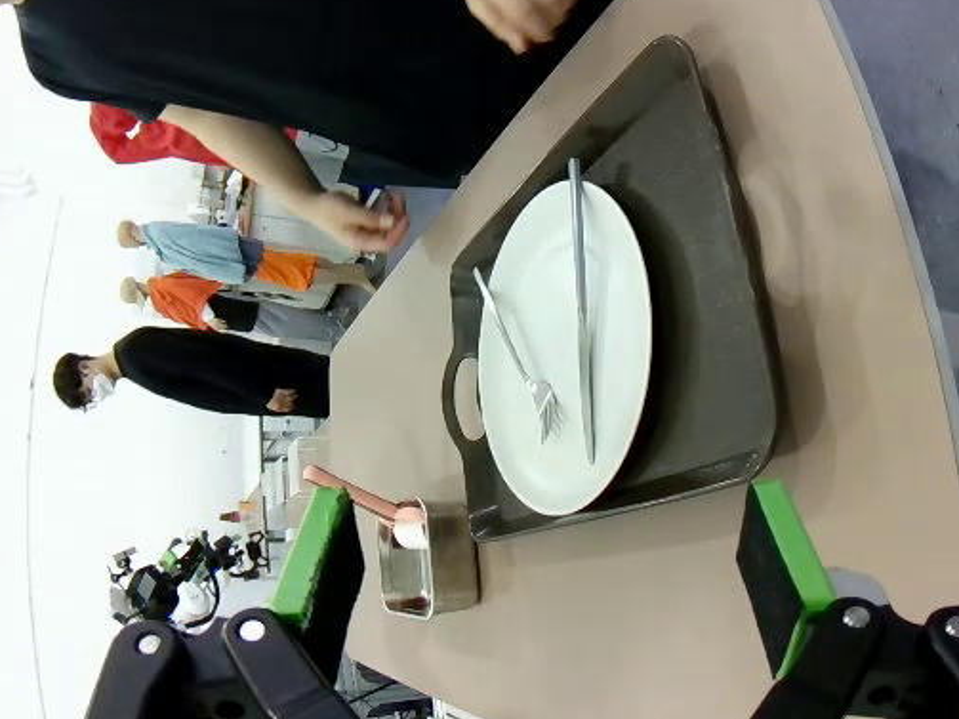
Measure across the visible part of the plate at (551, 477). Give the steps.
True size ≈ 25.1 cm
Edge pixels: (565, 182), (565, 513)
Apparent size = 513 - 182 = 331 px
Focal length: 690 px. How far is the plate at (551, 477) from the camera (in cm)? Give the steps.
Distance = focal length · true size / apparent size = 690 · 25.1 / 331 = 52.3 cm
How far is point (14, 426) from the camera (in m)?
2.797
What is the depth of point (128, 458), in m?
3.149
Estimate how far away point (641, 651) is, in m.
0.437
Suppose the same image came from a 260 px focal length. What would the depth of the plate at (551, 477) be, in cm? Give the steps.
Distance = focal length · true size / apparent size = 260 · 25.1 / 331 = 19.7 cm
